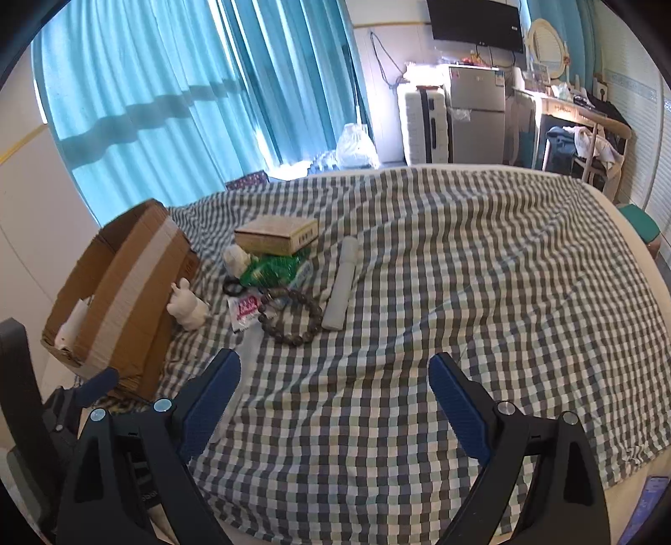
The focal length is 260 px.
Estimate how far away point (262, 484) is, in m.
0.180
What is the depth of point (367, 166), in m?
1.526
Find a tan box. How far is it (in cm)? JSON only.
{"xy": [275, 237], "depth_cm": 33.0}
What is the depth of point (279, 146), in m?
2.006
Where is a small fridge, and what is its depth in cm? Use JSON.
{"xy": [476, 113], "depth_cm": 118.6}
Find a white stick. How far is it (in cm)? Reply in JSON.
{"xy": [342, 289], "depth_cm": 30.6}
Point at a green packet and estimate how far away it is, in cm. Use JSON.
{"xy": [273, 268], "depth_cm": 31.0}
